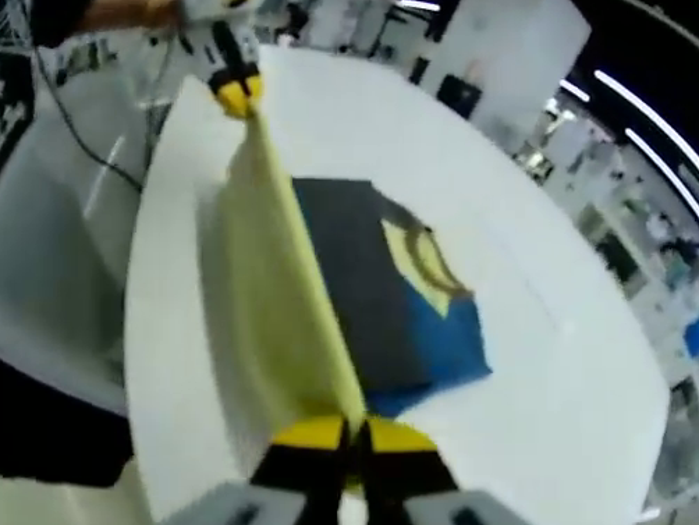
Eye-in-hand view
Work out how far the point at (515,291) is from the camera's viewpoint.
About 0.414 m
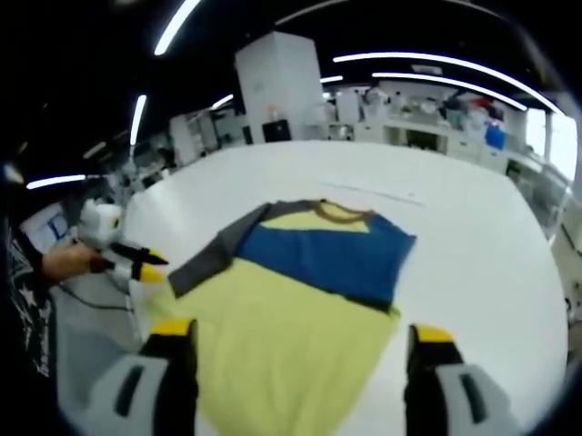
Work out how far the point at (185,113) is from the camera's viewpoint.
About 3.789 m
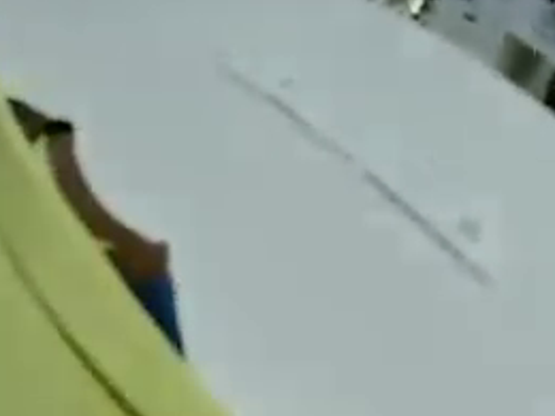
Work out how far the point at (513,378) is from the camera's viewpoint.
About 0.210 m
